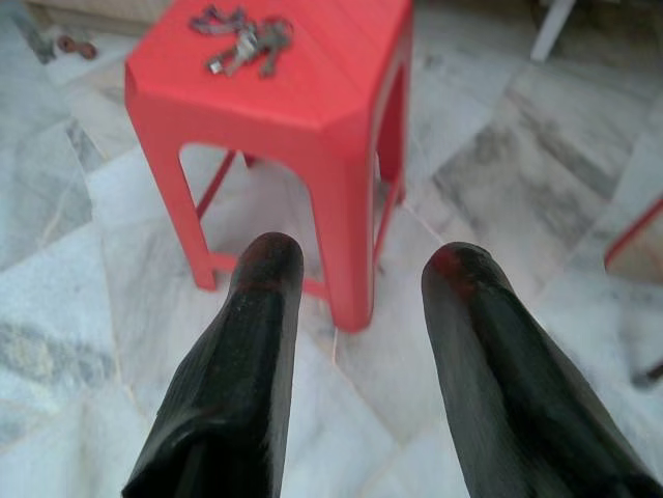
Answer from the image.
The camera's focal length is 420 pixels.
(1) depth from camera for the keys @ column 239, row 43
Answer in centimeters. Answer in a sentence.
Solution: Looking through the camera, the keys @ column 239, row 43 are about 41.0 cm away.
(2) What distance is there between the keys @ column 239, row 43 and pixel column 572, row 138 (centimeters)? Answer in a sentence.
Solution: In the real scene, the keys @ column 239, row 43 and pixel column 572, row 138 are separated by 80.4 cm, point to point.
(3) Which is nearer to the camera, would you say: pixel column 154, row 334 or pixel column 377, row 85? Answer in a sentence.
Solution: Looking at pixel column 154, row 334 and pixel column 377, row 85, the camera sits closer to pixel column 377, row 85.
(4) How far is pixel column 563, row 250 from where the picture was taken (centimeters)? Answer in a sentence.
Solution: The distance from the camera to pixel column 563, row 250 comes out to 80.2 cm.
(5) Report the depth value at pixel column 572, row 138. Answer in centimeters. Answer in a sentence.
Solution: The distance from the camera to pixel column 572, row 138 is 92.3 cm.
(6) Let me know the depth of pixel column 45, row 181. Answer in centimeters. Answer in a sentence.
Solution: The camera sees pixel column 45, row 181 at a depth of 90.3 cm.
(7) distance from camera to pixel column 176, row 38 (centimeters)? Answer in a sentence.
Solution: From the lens, pixel column 176, row 38 is about 43.1 cm away.
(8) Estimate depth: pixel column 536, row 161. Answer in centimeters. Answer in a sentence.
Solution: From where the picture was taken, pixel column 536, row 161 is about 89.9 cm away.
